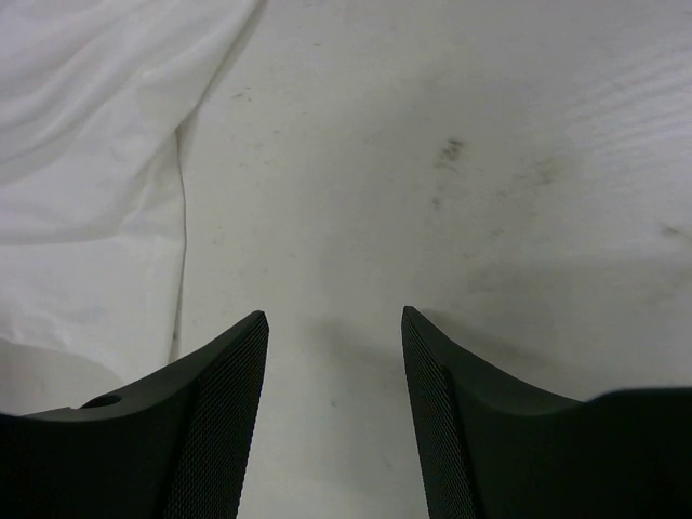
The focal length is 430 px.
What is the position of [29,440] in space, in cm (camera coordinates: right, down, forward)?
(-3.4, 1.9, 4.5)

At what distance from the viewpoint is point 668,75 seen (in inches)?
4.35

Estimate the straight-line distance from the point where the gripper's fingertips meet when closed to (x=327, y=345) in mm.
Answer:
42

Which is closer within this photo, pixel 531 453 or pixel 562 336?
pixel 531 453

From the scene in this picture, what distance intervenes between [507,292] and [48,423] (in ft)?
0.42

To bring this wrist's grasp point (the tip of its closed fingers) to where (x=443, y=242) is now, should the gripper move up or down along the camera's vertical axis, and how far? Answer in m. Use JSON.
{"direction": "up", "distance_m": 0.027}

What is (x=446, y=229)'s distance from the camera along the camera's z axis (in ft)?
0.49

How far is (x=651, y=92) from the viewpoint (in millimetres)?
113

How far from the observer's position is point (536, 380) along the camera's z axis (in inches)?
5.38

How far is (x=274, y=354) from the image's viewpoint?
0.21m

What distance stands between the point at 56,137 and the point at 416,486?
0.37 metres

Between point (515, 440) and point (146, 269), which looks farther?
point (146, 269)

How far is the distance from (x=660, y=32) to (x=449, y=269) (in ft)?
0.29

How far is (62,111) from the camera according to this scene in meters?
0.33

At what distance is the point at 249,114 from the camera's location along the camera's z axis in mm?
204

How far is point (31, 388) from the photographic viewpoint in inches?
16.83

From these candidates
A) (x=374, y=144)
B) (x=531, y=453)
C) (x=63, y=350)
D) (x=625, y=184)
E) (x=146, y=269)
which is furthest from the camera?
(x=63, y=350)

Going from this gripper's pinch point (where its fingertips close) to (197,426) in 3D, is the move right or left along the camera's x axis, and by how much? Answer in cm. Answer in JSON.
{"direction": "left", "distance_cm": 2.5}

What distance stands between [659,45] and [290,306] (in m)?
0.16

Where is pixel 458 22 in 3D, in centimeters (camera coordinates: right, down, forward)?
(3.7, -8.1, 14.2)

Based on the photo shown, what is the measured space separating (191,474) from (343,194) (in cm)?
12.0

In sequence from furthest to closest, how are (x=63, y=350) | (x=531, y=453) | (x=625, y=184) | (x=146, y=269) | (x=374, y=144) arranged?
(x=63, y=350) → (x=146, y=269) → (x=374, y=144) → (x=625, y=184) → (x=531, y=453)

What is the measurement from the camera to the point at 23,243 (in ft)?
1.34

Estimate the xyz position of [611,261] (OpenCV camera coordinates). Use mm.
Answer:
(76, -1, 122)

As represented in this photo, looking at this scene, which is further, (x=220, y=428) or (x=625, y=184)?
(x=625, y=184)

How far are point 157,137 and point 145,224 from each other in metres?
0.06

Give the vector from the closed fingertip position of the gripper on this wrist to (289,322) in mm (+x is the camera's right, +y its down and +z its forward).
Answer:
(-23, 9, 51)
